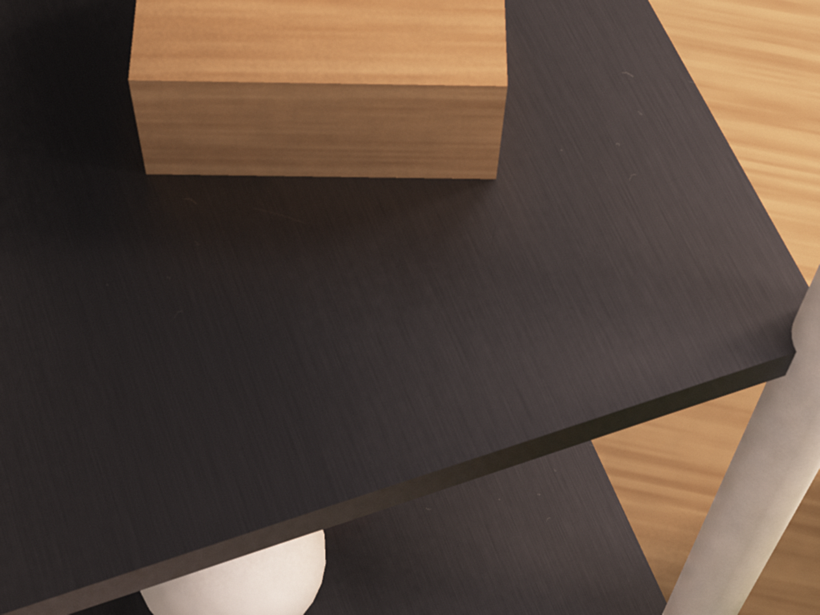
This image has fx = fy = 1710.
[request] Is it more than 70 cm from the camera to the spot at pixel x=444, y=559? Write 1 for yes and 0 for no.
[reply] 0
[request] Determine whether the spot at pixel x=586, y=588 is located at a distance greater than 120 cm from the camera. Write 1 for yes and 0 for no.
[reply] 0
[request] Please report the distance between the lens and the spot at pixel x=275, y=7. Reply in plain English.
[reply] It's roughly 36.2 cm from the lens.
[request] So how much further back is the spot at pixel x=788, y=226 than the spot at pixel x=308, y=541, then? Reply in plain English.
[reply] The spot at pixel x=788, y=226 is 12.5 cm farther back.
[request] Measure how far the spot at pixel x=308, y=541 and the spot at pixel x=275, y=7 are from each other. Reply in plain English.
[reply] ~19.2 cm
